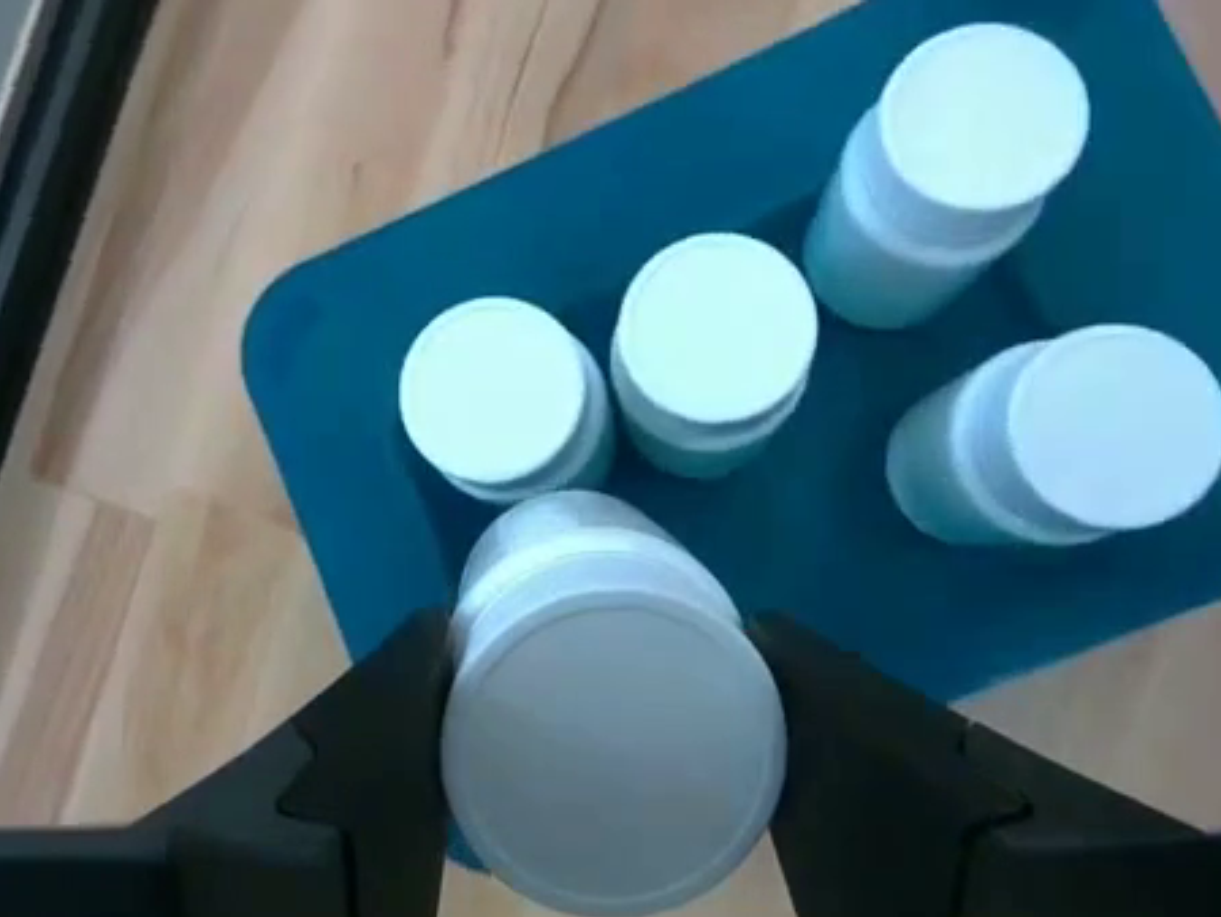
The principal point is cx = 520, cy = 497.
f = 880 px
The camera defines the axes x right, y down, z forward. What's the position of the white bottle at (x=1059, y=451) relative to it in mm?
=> 93, -8, 150
